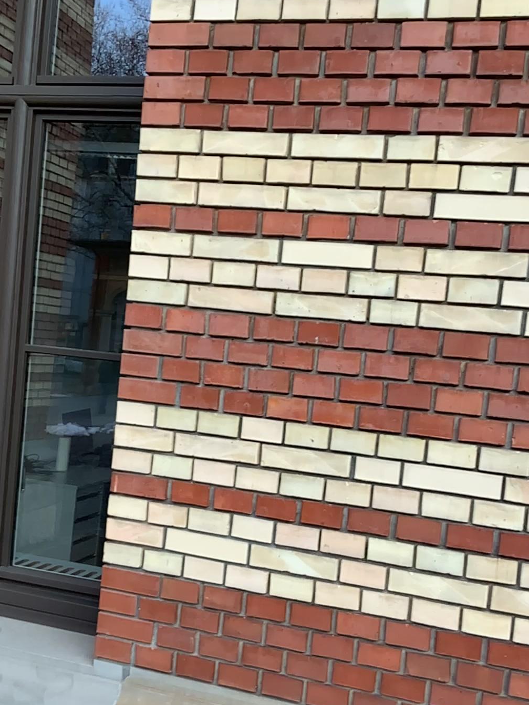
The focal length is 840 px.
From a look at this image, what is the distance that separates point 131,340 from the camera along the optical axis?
2422 millimetres

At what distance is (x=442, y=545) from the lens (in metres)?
2.15

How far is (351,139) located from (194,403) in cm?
83

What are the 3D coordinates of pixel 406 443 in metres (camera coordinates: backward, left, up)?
(-2.18, -0.37, -0.24)

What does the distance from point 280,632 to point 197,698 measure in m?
0.31

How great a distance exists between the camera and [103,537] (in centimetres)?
245

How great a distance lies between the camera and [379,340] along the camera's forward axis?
221 centimetres

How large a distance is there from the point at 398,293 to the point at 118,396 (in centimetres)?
86

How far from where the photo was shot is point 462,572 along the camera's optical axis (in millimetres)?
2133

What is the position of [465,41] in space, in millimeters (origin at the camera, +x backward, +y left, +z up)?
(-2158, -508, 785)

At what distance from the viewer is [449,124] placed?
2.17 m

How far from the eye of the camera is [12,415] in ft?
9.14

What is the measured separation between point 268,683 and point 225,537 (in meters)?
0.42

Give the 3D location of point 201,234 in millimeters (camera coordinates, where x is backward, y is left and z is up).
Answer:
(-2359, 175, 329)

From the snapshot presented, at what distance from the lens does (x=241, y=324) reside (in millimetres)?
2319

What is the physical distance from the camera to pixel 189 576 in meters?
2.35

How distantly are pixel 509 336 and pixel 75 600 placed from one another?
1.60 m

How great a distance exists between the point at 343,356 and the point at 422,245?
1.15 feet
